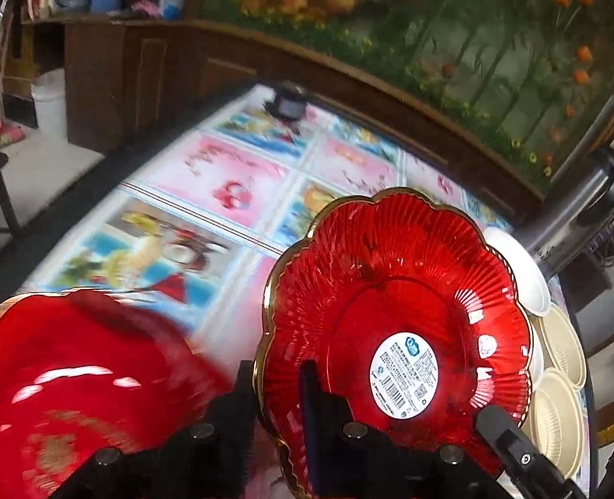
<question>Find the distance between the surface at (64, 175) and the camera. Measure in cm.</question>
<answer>114.2</answer>
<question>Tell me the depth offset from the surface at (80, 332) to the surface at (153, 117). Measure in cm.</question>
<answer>111.3</answer>
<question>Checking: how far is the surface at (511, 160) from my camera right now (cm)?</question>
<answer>113.7</answer>
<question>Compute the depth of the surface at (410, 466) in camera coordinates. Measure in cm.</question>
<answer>6.6</answer>
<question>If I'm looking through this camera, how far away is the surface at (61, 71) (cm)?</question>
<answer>113.1</answer>
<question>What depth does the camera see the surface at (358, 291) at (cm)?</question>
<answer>15.3</answer>
